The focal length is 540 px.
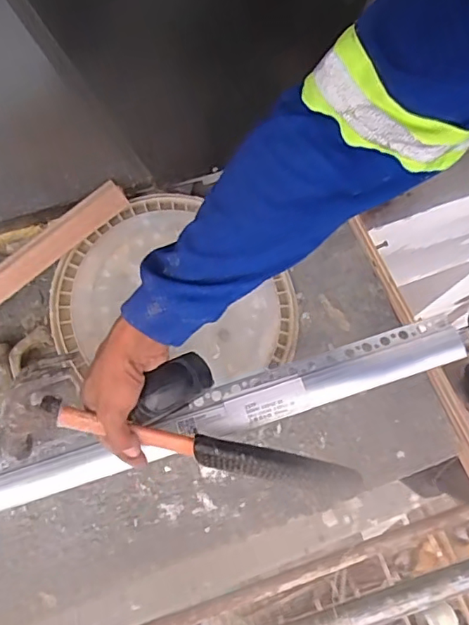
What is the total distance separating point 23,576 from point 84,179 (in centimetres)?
43.5

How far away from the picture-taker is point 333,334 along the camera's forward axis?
2.315ft

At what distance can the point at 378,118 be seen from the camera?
31.1cm

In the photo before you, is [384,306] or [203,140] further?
[384,306]

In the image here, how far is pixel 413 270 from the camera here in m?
1.847

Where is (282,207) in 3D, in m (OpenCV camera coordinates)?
(0.032, -0.071, 0.366)

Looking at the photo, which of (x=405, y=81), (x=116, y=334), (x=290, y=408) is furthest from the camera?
(x=290, y=408)

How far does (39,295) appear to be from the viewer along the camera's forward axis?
667 mm

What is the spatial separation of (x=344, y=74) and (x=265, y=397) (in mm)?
315

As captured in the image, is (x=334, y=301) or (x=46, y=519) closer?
(x=46, y=519)

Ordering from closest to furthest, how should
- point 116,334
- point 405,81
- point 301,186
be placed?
point 405,81 < point 301,186 < point 116,334

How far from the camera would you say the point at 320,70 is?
1.039ft

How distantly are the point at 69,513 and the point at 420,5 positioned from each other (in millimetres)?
566

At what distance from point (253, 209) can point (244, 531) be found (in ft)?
1.303

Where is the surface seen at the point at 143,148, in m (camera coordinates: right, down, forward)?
(-0.102, -0.185, 0.596)

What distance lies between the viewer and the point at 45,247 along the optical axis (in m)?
0.605

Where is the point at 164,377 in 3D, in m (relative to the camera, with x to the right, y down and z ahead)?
(-0.060, 0.055, 0.465)

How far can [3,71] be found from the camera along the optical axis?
0.560 m

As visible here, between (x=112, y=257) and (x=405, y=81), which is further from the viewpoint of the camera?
(x=112, y=257)

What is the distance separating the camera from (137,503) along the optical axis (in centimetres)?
61.1

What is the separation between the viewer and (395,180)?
367 millimetres

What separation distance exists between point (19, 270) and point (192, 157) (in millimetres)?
241
